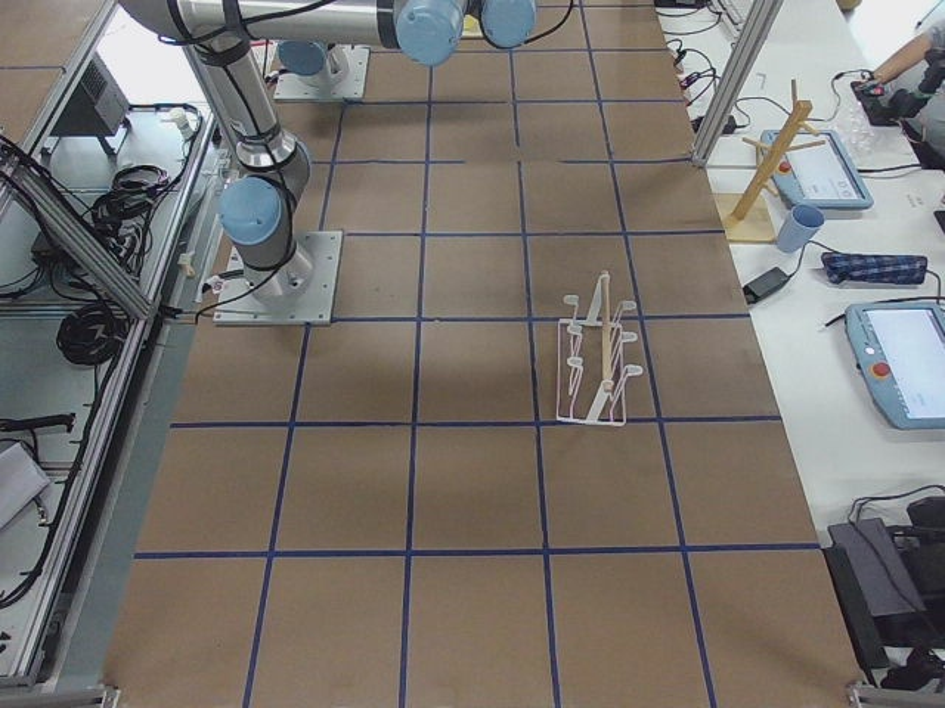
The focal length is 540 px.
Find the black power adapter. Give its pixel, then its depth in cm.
(777, 278), 130.1 cm
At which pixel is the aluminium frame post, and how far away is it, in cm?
(753, 34), 110.9 cm
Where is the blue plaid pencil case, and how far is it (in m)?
(839, 266), 1.304 m
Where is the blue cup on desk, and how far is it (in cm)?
(803, 220), 131.0 cm
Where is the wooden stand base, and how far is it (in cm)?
(749, 214), 139.5 cm
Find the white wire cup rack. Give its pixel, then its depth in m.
(588, 376), 1.105 m
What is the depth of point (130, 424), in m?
1.93
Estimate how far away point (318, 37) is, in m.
0.70
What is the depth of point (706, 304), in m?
1.19
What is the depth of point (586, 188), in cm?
137.5
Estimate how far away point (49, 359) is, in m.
1.88
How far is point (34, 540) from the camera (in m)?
1.59
